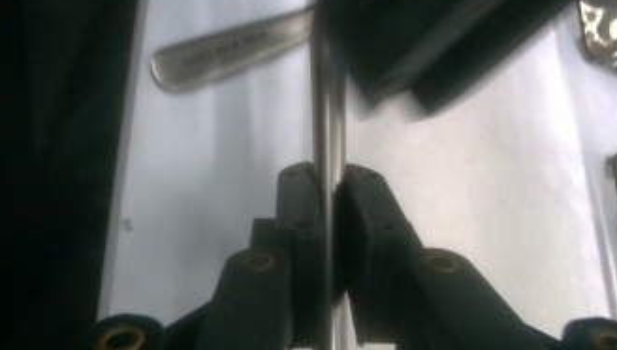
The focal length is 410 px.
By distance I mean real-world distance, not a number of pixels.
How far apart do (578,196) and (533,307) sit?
0.07m

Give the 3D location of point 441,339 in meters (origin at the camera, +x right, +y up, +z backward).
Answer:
(0.017, -0.022, -0.055)

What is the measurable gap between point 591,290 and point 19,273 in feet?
0.78

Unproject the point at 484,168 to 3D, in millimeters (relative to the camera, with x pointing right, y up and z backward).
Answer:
(75, 3, -178)

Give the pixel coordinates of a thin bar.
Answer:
(326, 85)

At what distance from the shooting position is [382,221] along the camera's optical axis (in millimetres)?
76

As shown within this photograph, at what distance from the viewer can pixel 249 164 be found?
121mm

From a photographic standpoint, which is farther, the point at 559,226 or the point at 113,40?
the point at 559,226

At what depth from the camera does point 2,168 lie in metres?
0.12

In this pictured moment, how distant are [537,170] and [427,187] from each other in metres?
0.07

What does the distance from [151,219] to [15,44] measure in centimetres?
8.4

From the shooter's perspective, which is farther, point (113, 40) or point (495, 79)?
point (495, 79)

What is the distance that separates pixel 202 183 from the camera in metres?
0.11

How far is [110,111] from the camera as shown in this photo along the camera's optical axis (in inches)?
4.13

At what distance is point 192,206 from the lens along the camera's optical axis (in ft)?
0.36

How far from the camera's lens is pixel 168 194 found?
10.7 cm

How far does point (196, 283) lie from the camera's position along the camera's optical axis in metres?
0.11

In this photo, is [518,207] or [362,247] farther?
[518,207]
